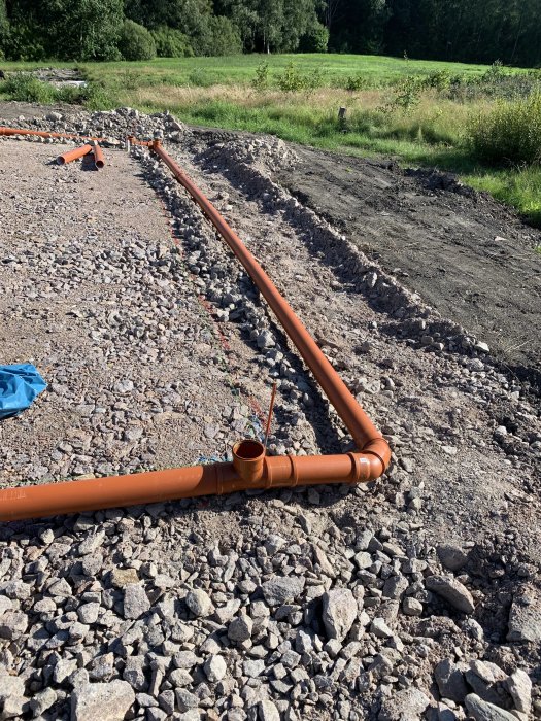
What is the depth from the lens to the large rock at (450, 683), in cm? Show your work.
Opposite edges: (450, 659), (450, 700)
Actual span parallel to the image plane ≈ 20.6 cm
Span in the image = 700 − 659 = 41 px
Focal length ≈ 530 px
Distance from the camera = focal length × actual span ÷ span in the image = 530 × 20.6 ÷ 41 = 266.3 cm
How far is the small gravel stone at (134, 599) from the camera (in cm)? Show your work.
Opposite edges: (136, 583), (136, 619)
Actual span parallel to the image plane ≈ 19.5 cm
Span in the image = 619 − 583 = 36 px
Distance from the camera = focal length × actual span ÷ span in the image = 530 × 19.5 ÷ 36 = 287.1 cm
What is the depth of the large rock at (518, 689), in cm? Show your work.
Opposite edges: (519, 668), (519, 711)
Actual span parallel to the image plane ≈ 21.1 cm
Span in the image = 711 − 668 = 43 px
Distance from the camera = focal length × actual span ÷ span in the image = 530 × 21.1 ÷ 43 = 260.1 cm
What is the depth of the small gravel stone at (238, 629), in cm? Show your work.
Opposite edges: (239, 616), (239, 644)
Actual span parallel to the image plane ≈ 14.8 cm
Span in the image = 644 − 616 = 28 px
Distance from the camera = focal length × actual span ÷ span in the image = 530 × 14.8 ÷ 28 = 280.1 cm
